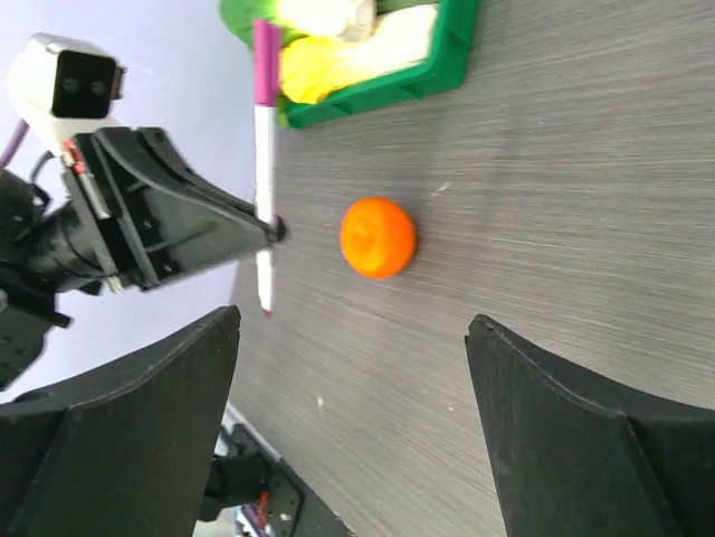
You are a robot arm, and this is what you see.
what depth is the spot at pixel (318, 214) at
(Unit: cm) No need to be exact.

61 centimeters

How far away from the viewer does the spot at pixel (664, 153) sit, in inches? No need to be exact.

12 inches

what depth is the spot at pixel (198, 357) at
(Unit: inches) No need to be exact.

4 inches

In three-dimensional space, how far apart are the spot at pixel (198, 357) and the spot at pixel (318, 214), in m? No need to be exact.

0.50 meters

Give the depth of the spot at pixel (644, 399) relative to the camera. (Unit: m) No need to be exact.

0.08 meters

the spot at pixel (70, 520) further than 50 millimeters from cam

yes

